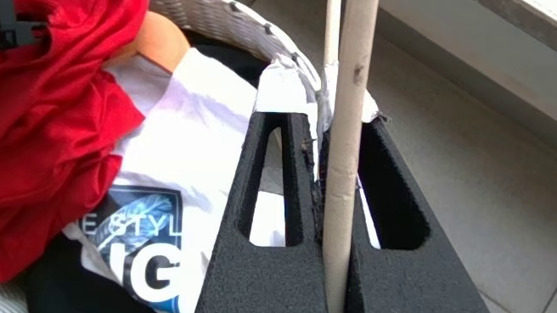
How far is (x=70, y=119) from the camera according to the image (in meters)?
0.42

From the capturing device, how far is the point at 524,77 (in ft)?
2.29

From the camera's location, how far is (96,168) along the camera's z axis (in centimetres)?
42.9

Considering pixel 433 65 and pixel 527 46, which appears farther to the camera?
pixel 433 65

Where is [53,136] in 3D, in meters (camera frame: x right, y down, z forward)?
(-0.168, -0.016, 0.408)

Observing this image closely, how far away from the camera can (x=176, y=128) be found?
479mm

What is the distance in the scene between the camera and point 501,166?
2.658 feet

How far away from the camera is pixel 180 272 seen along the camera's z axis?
0.44 metres

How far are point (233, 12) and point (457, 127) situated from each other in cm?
45.2

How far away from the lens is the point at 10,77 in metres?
0.40

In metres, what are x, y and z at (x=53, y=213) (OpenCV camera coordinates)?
(-0.177, 0.044, 0.437)

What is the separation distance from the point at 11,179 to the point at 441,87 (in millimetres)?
627

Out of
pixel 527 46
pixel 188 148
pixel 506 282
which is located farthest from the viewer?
pixel 506 282

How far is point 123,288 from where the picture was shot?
469 millimetres

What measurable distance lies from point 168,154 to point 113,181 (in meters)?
0.05

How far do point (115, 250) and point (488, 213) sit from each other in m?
0.56

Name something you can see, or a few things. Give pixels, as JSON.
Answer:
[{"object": "wooden hanger", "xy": [160, 38]}]

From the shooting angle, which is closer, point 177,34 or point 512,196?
point 177,34
